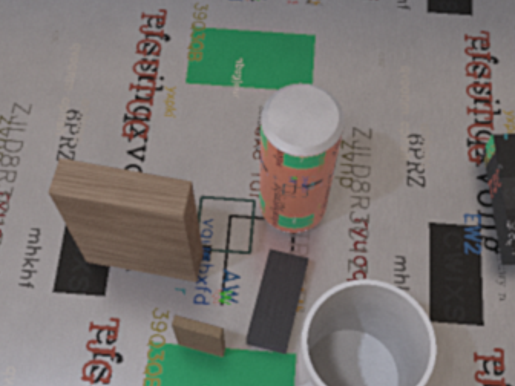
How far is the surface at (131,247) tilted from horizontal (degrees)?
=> About 90 deg
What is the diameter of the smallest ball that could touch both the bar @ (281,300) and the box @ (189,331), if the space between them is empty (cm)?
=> About 1.5 cm
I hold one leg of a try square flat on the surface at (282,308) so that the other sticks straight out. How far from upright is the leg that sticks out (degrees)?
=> About 0 deg
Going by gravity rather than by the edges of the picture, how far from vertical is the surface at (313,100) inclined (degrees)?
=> About 90 deg
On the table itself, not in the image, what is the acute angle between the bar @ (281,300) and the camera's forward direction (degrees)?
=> About 13 deg
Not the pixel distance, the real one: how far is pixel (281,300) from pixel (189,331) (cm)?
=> About 7.9 cm
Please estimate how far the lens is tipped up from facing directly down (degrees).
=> About 25 deg
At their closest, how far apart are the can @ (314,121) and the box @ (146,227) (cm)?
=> About 5.4 cm
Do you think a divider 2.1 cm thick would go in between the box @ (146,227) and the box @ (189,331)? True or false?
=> True
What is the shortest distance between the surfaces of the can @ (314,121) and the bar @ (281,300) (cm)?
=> About 2.1 cm
